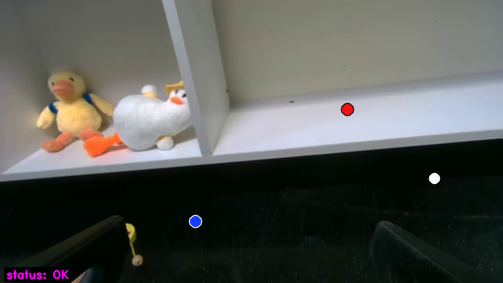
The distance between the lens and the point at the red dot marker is 37.7 centimeters.
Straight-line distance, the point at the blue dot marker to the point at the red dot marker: 26.9 centimeters.
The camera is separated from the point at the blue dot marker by 35.0 centimeters.
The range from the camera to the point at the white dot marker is 35.2 centimeters.
